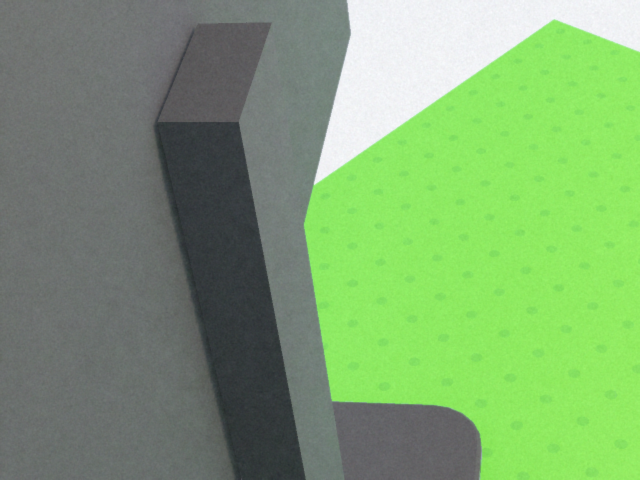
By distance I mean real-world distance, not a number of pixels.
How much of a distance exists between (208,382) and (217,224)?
2.70 inches

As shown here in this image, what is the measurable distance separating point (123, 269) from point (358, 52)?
2238 millimetres

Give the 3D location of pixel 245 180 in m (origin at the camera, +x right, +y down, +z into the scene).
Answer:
(-0.023, -0.018, 0.410)

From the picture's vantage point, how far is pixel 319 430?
527 mm

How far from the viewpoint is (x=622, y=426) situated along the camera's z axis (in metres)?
0.653

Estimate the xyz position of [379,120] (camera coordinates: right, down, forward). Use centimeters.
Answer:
(10.6, -21.4, 240.3)

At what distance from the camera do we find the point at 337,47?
0.704 metres

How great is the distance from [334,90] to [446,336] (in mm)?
143

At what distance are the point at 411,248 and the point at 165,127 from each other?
0.384 metres

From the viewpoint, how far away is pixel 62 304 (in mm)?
332

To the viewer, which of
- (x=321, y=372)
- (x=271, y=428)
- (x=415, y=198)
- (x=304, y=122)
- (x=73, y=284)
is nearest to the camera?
(x=73, y=284)

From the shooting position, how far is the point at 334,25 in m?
0.695

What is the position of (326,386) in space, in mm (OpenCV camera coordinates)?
(3, 59, 540)

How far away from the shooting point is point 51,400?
12.84 inches

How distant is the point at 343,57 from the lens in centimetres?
72.2

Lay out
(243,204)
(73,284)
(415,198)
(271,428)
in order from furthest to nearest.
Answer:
(415,198) > (271,428) > (243,204) > (73,284)

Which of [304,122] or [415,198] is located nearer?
[304,122]

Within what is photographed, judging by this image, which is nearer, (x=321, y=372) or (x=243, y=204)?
(x=243, y=204)

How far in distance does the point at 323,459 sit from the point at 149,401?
150 millimetres

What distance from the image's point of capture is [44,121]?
320mm

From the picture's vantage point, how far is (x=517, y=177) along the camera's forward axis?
2.654ft

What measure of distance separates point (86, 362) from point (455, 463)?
12.60 inches
